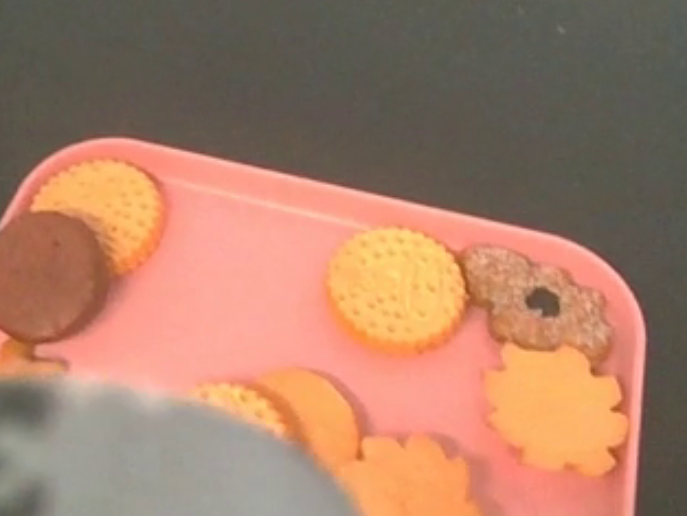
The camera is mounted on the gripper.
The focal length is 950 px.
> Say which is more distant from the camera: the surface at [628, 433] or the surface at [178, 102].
The surface at [178, 102] is the more distant one.
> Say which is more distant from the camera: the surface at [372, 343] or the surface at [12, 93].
The surface at [12, 93] is the more distant one.
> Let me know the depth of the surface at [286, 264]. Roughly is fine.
I'd estimate 34 cm.
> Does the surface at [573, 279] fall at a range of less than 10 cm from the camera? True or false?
False
